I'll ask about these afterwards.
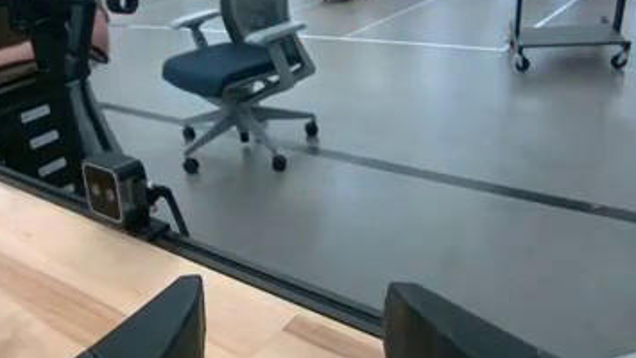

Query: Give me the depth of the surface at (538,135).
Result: Close to 2.60 meters.
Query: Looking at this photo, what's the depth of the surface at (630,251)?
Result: Around 1.84 meters.
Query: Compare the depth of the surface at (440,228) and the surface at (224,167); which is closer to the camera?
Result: The surface at (440,228), I think.
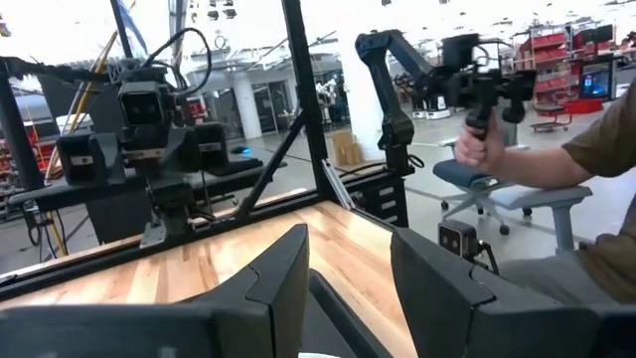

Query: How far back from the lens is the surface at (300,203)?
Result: 0.83 meters.
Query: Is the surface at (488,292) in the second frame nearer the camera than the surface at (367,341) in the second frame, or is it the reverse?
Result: The surface at (488,292) in the second frame is closer.
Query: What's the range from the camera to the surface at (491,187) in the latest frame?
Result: Roughly 2.28 meters from the viewpoint.
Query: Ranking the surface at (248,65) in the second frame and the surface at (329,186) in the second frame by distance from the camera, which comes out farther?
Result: Looks like the surface at (248,65) in the second frame.
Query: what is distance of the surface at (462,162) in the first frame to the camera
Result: Approximately 2.41 meters.
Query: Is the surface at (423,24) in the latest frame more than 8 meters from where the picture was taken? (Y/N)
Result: N
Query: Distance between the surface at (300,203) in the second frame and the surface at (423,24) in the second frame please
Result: roughly 5.15 meters
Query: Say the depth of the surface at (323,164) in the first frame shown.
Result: Estimated at 2.46 meters.
